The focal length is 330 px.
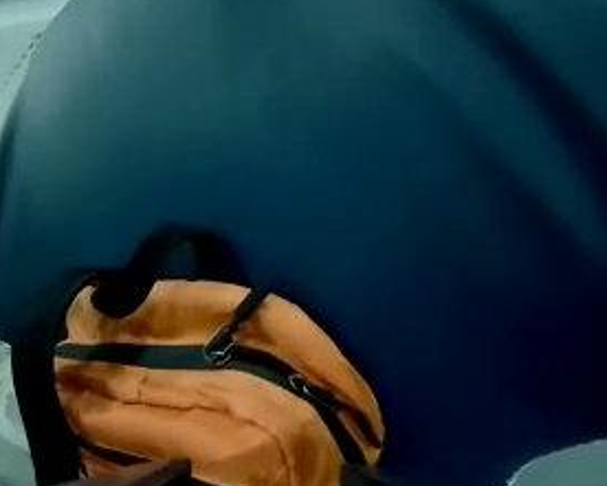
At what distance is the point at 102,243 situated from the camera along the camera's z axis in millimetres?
182

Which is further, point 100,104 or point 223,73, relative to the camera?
point 100,104

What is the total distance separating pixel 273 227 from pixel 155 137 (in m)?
0.079

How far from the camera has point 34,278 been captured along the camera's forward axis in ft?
0.665

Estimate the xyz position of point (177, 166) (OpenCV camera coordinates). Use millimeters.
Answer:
(-62, -40, 158)

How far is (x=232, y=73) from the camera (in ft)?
0.461

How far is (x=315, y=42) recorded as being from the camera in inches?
5.13

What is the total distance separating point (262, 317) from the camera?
153mm

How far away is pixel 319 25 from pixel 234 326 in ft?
0.451

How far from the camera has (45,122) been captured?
7.37 inches

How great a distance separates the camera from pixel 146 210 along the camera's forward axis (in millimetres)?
169

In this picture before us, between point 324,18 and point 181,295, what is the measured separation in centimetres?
14.1

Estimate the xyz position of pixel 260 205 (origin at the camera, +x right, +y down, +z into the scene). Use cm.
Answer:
(-1.9, -1.7, 14.9)

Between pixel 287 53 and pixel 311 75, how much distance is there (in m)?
0.014

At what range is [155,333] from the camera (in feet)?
0.528

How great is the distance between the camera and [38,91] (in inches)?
7.45

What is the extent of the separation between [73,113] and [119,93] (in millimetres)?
44

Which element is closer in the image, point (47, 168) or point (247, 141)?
point (247, 141)

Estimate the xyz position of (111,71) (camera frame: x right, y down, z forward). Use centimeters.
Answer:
(-10.3, -10.0, 16.2)

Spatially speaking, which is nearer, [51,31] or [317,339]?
[317,339]
